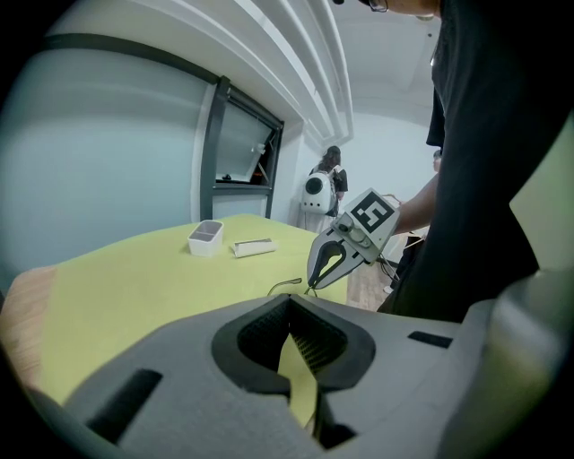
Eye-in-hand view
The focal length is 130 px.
- Need depth of pixel (243,178) from the camera. Tell me briefly.
- The camera is 1.66 meters from pixel (243,178).
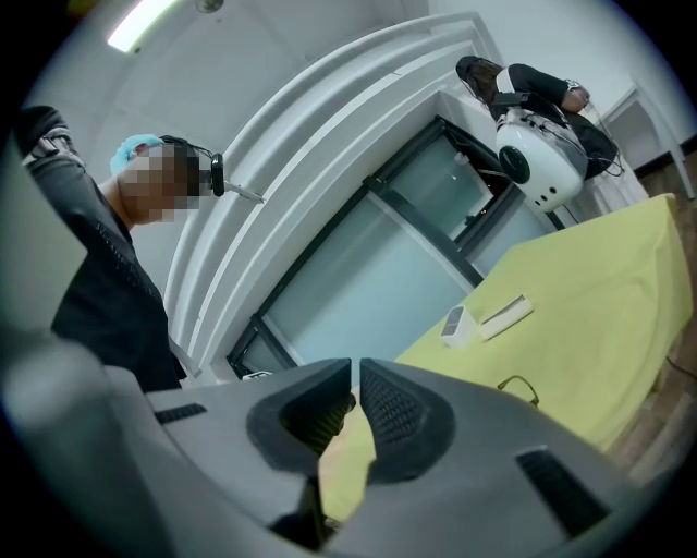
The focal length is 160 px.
- Need depth of pixel (367,197) from the camera. Tell me briefly.
- The camera is 1.26 meters from pixel (367,197).
